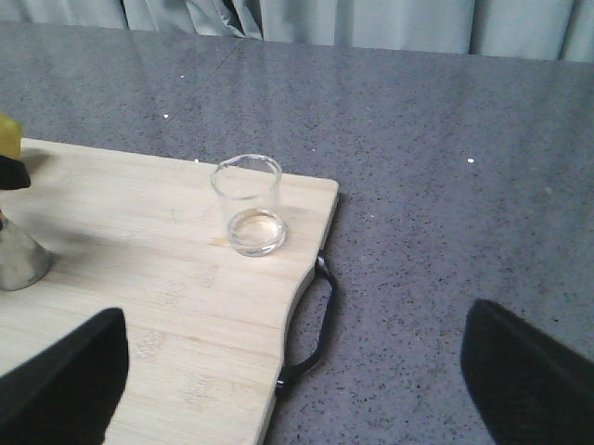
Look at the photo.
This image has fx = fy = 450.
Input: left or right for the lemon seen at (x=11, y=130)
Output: Left.
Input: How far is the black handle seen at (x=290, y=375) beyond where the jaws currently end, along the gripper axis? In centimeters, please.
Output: 12.0 cm.
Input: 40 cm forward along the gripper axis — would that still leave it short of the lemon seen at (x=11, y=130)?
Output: No.
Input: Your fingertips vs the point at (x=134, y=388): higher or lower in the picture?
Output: Higher.
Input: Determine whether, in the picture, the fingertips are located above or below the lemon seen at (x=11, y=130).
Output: Below.
